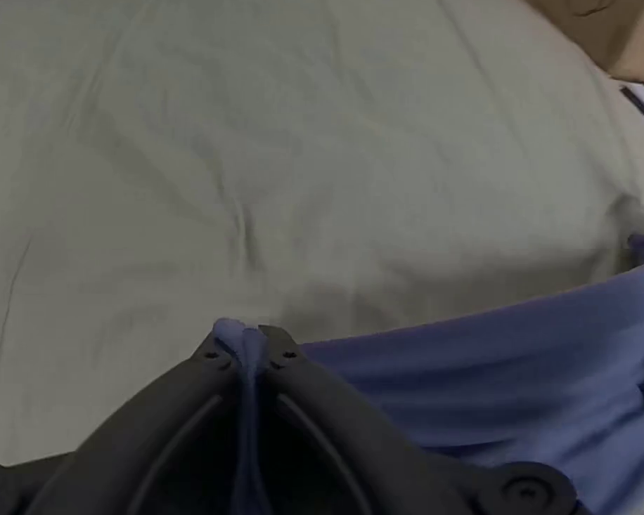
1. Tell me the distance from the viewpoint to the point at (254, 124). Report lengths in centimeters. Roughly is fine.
36cm
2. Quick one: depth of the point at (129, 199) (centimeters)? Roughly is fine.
29cm
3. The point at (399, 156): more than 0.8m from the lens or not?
no
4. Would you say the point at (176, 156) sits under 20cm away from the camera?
no
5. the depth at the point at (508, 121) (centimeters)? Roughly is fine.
45cm
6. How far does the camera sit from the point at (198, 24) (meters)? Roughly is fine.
0.43m
